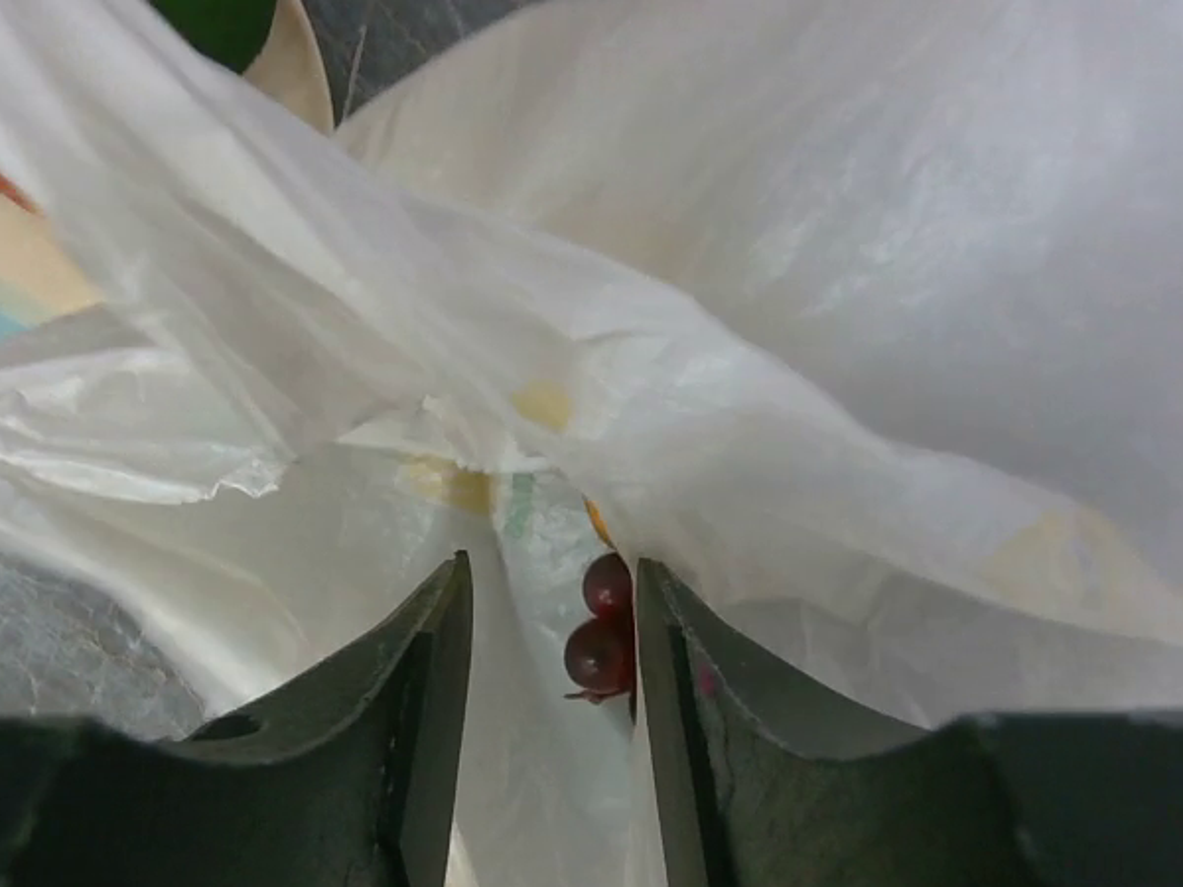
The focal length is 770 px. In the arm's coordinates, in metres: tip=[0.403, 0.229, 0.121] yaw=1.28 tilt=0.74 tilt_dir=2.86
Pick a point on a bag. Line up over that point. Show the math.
Bag: at (807, 284)
Going straight down, the gripper lands at: (560, 499)
Gap right in the image ≈ 0.075 m
Gap up in the image ≈ 0.066 m
Image right, in the arm's axes = (cos(yaw), sin(yaw)) = (cos(1.28), sin(1.28)) = (0.287, 0.958)
Image up, in the arm's axes = (-sin(yaw), cos(yaw)) = (-0.958, 0.287)
Move = gap right × image right + gap up × image up = 0.075 × (0.287, 0.958) + 0.066 × (-0.958, 0.287) = (-0.042, 0.091) m
New position = tip + move = (0.403, 0.229) + (-0.042, 0.091) = (0.361, 0.320) m
Length of the move = √((-0.042)² + 0.091²) = 0.100 m
Lined up already (within 0.02 m)? 0.100 ≥ 0.02, so no
